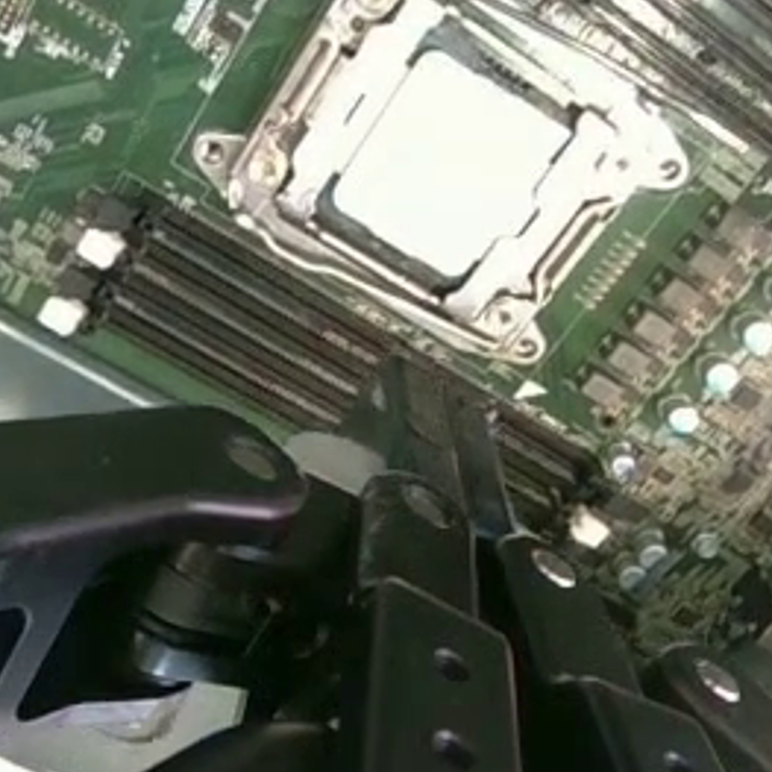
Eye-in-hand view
Tell me how wide the cpu is. A rough figure will do.
42 mm
Can you tell how far the cpu is from the camera? A rough figure will do.
274 mm
